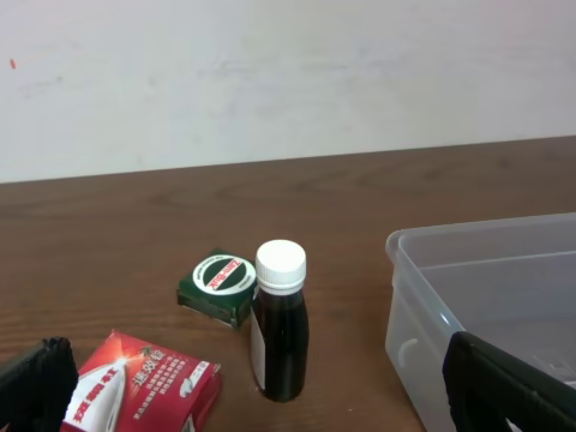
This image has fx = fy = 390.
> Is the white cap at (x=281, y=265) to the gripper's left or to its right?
Right
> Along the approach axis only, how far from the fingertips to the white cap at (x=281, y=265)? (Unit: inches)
Roughly 4.6in
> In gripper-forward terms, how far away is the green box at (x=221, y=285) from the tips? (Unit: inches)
Roughly 8.2in
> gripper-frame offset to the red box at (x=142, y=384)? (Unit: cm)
Left 6.7cm; down 13.0cm; forward 10.2cm
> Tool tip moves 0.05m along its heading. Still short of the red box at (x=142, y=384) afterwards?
Yes
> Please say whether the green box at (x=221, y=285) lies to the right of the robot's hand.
No
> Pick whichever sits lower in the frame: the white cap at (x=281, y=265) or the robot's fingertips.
The robot's fingertips
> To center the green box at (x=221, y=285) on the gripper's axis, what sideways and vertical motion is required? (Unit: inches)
Left 1.0in; down 5.1in
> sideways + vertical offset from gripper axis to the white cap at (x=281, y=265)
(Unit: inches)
Right 0.7in; down 2.0in
